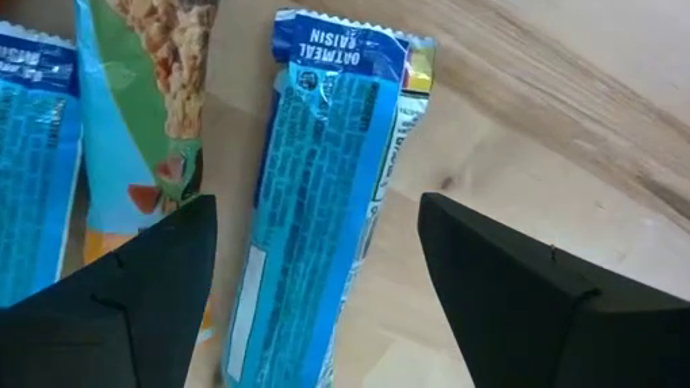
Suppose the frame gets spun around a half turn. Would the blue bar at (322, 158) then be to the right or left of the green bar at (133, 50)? left
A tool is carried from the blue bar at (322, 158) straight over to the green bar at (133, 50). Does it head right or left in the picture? left
